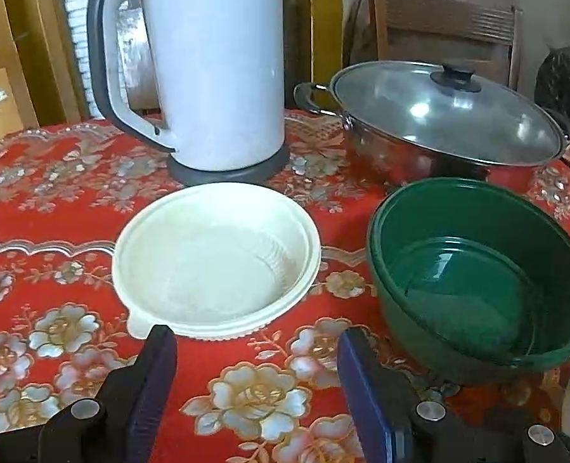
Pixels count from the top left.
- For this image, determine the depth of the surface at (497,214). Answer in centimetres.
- 29.8 centimetres
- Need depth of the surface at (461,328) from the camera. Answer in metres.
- 0.264 metres
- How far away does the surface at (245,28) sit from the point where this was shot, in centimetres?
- 30.7 centimetres
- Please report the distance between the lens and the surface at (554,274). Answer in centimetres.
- 25.8 centimetres
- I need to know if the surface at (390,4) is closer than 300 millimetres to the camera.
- No
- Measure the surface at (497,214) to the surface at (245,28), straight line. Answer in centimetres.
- 26.8 centimetres
